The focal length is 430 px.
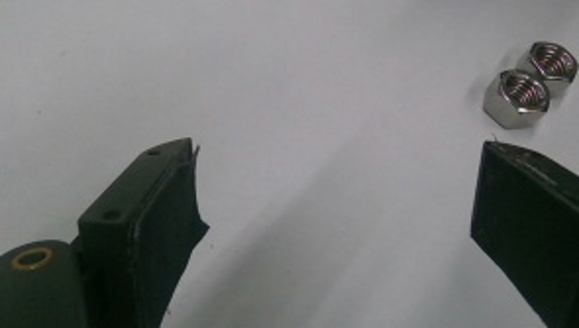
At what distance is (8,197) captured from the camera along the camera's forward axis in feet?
0.452

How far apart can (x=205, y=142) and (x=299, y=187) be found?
0.124 feet

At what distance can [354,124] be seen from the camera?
6.50 inches

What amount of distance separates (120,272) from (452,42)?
0.573 ft

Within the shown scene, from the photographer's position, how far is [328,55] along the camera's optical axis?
0.180m

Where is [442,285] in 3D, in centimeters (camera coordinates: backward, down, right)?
(-13.9, 4.0, 5.0)

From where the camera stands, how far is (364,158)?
6.25 inches

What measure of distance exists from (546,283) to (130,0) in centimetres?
18.2

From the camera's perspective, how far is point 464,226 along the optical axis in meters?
0.150

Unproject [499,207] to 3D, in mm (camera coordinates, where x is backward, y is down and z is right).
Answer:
(-85, 9, 42)

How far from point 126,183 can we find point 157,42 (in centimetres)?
11.0

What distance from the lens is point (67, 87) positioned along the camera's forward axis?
6.28 inches

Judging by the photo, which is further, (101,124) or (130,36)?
(130,36)

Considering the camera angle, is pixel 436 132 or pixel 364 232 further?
pixel 436 132

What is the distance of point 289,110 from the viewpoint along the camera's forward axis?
0.165 metres

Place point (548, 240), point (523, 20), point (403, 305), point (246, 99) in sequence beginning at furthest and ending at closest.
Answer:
point (523, 20) → point (246, 99) → point (403, 305) → point (548, 240)

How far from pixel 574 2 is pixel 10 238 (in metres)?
0.267

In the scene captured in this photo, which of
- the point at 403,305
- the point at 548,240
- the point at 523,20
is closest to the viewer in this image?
the point at 548,240

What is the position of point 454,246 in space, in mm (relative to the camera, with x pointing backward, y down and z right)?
(-146, 28, 57)

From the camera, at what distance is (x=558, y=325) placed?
70 millimetres

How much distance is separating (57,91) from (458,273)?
15.7 centimetres

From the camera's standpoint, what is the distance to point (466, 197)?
156mm
